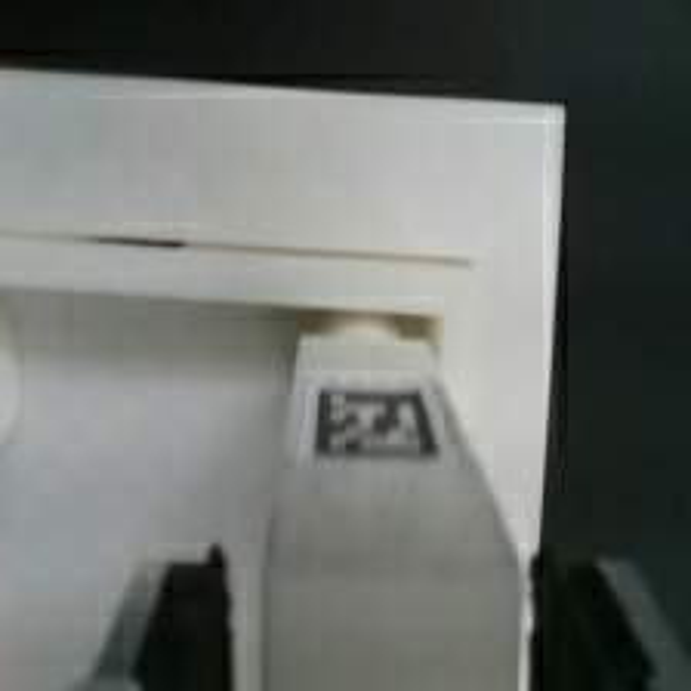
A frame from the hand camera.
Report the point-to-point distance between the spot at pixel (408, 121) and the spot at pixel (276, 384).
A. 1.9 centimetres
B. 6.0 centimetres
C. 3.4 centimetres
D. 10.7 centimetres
B. 6.0 centimetres
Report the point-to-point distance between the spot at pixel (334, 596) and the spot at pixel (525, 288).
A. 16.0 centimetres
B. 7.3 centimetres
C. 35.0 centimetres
B. 7.3 centimetres
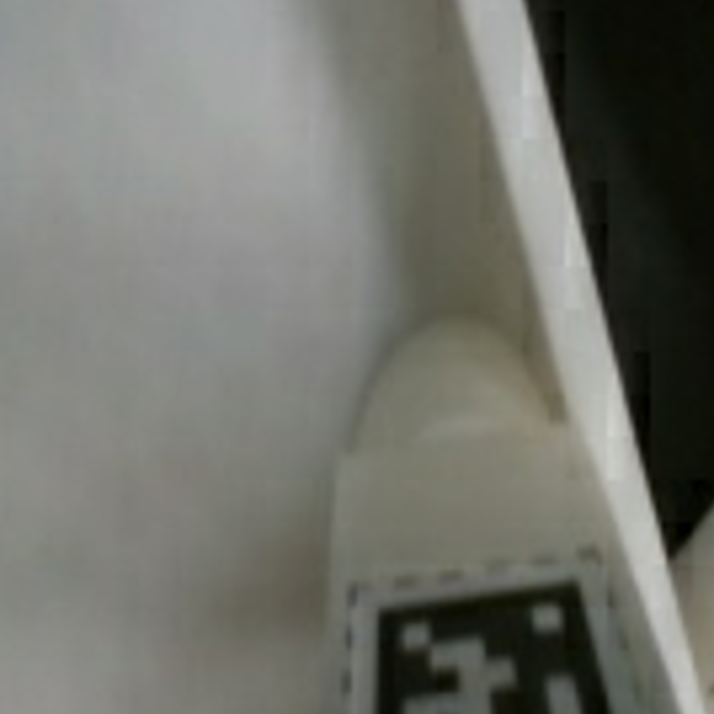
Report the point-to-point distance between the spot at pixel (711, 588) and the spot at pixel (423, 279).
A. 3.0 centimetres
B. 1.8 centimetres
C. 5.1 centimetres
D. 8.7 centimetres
C. 5.1 centimetres
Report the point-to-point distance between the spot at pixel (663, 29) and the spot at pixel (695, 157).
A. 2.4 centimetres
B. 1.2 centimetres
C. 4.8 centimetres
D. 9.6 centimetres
B. 1.2 centimetres
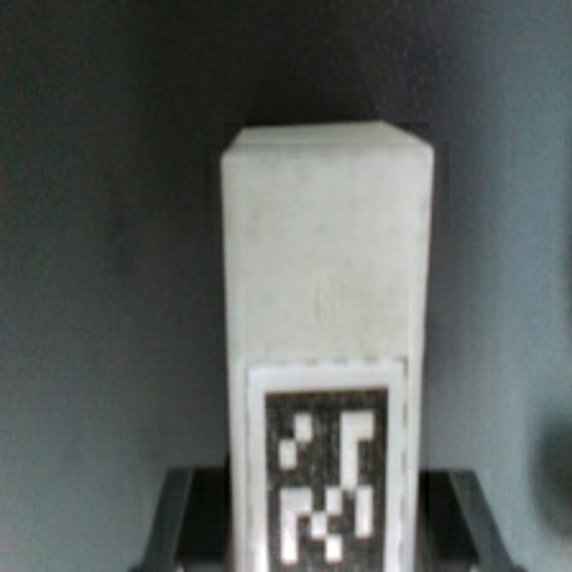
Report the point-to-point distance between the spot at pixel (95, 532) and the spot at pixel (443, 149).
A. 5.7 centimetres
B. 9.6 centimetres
B. 9.6 centimetres
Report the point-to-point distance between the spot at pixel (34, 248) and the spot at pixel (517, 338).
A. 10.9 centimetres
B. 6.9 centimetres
A. 10.9 centimetres
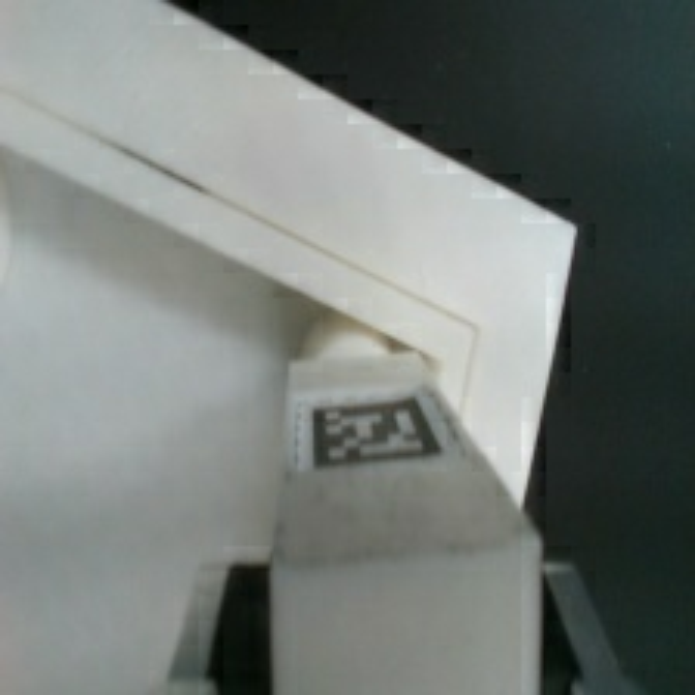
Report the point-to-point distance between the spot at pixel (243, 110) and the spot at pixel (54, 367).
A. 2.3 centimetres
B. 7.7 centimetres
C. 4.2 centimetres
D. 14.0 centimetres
B. 7.7 centimetres
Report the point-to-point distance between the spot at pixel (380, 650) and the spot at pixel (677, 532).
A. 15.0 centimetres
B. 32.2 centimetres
A. 15.0 centimetres
